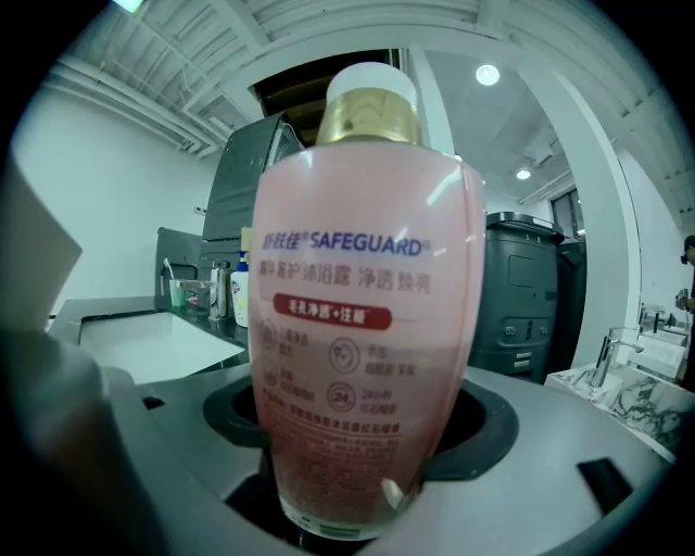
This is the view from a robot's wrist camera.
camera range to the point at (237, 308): 15 in
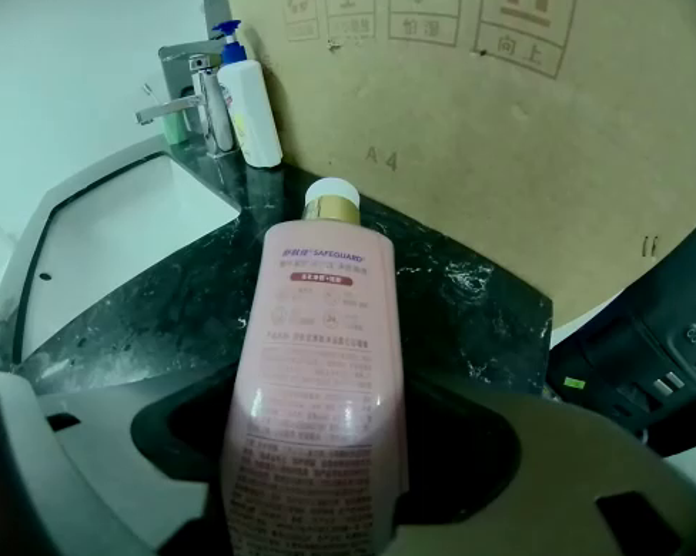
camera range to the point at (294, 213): 8 in
